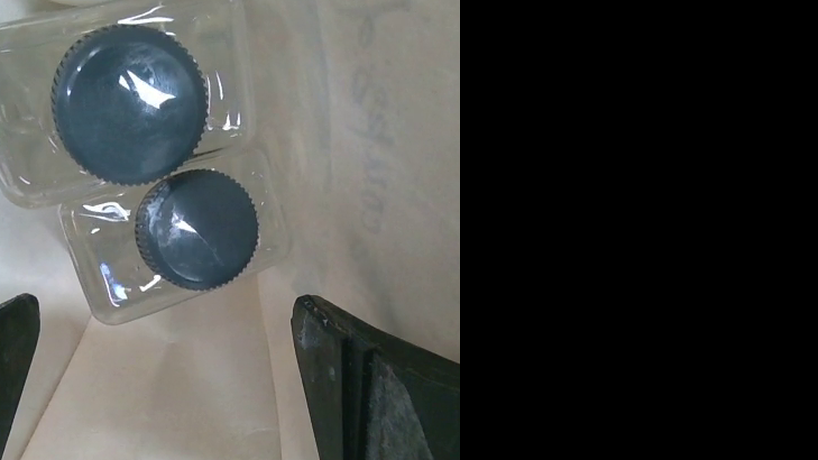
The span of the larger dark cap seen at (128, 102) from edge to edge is 35 mm.
